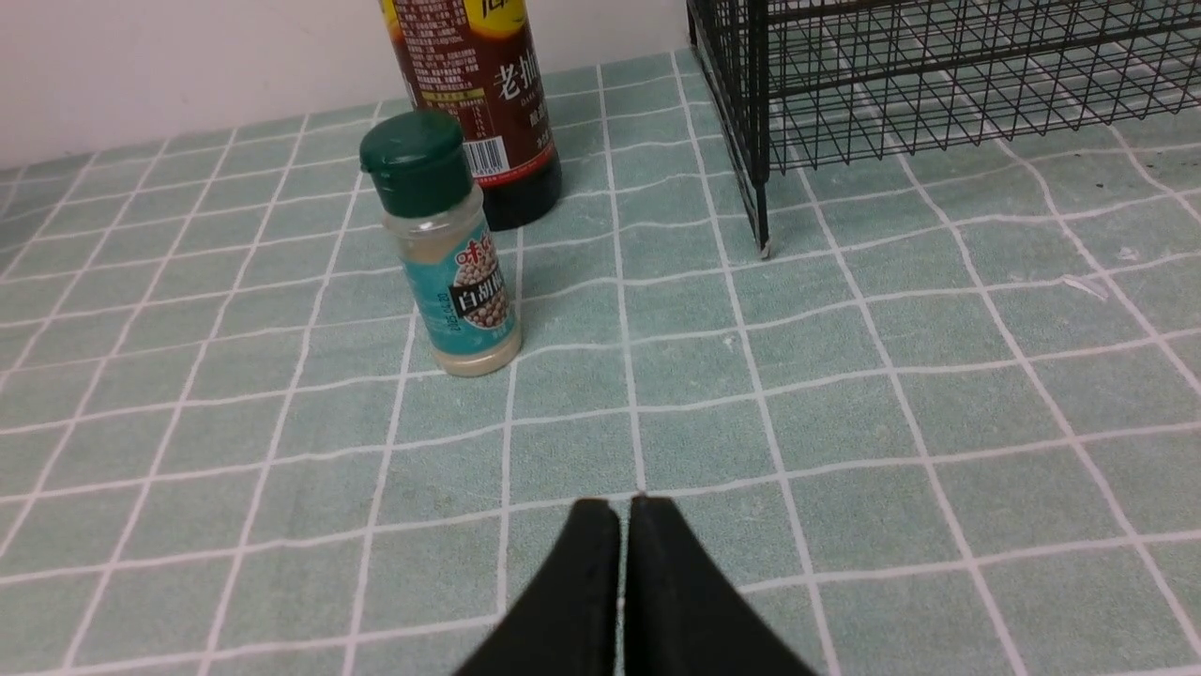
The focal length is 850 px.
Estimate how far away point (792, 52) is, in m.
0.52
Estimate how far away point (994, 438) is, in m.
0.29
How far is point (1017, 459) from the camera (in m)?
0.28
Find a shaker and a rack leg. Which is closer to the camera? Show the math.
Shaker: pixel (450, 253), depth ≈ 31.0 cm
Rack leg: pixel (763, 247), depth ≈ 37.8 cm
Compare the depths: 31.0 < 37.8
Closer: shaker
